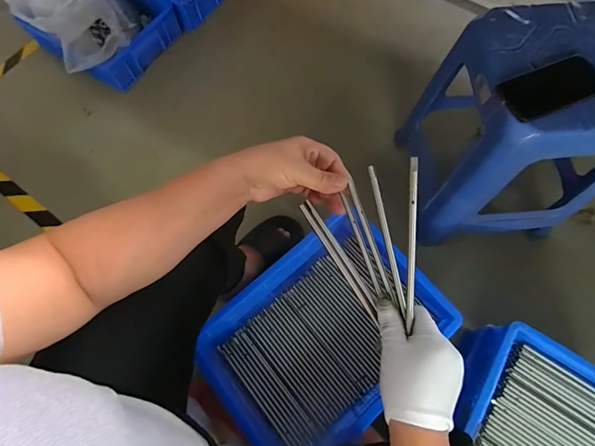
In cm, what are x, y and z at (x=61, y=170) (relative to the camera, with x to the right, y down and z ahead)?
(-91.2, -20.7, 137.4)

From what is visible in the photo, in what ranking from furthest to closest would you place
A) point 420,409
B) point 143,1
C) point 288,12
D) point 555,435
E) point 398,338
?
point 288,12 > point 143,1 > point 555,435 > point 398,338 > point 420,409

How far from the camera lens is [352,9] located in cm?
127.2

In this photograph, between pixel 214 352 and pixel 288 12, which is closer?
pixel 214 352

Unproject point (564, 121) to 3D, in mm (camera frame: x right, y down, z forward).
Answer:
(401, -152, 503)

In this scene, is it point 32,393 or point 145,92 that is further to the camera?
point 145,92

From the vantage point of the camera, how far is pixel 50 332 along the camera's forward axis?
1.058 feet

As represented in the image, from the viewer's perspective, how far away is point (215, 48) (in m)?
1.42

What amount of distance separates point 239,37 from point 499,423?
4.881ft

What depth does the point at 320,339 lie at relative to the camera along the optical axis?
0.72 m

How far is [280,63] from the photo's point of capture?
4.694ft

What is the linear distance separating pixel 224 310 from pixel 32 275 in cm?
38.5

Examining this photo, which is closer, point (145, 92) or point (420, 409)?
point (420, 409)

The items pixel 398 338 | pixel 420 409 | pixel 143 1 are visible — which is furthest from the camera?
pixel 143 1

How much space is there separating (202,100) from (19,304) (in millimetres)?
1337

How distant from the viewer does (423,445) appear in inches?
11.44

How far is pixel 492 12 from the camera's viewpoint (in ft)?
1.91

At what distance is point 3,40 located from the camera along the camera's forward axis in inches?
49.03

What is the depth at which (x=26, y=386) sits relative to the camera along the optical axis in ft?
0.80

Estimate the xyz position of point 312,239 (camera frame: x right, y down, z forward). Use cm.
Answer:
(3.1, 3.2, 68.8)

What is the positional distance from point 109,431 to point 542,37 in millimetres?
781

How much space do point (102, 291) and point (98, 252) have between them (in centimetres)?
4.1

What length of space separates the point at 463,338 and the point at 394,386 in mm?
592
